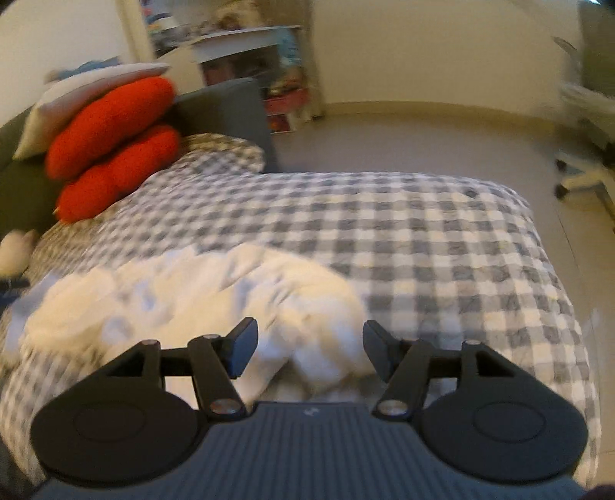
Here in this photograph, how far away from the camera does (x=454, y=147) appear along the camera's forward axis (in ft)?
4.170

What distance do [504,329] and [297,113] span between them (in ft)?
6.481

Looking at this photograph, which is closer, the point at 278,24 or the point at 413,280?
the point at 413,280

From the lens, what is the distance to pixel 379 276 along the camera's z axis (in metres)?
0.219

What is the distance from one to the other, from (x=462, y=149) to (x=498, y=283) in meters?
1.356

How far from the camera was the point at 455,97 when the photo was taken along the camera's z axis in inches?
60.48

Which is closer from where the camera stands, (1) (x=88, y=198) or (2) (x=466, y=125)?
(1) (x=88, y=198)

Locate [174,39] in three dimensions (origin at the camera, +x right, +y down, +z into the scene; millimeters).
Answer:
(-681, -1089, 1015)

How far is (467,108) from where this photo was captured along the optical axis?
154.2 centimetres

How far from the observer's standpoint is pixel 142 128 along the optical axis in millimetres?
515

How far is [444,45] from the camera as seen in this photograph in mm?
1317

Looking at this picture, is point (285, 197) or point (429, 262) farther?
point (285, 197)

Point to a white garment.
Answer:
[200, 292]

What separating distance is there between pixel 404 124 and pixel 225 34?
3.893ft

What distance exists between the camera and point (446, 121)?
1562 millimetres

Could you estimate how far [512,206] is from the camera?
25.7 centimetres

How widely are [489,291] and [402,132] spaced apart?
62.04 inches

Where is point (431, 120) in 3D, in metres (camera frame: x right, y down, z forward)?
(0.800, -0.881, 1.599)

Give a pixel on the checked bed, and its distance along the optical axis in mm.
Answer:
(423,239), 240 mm
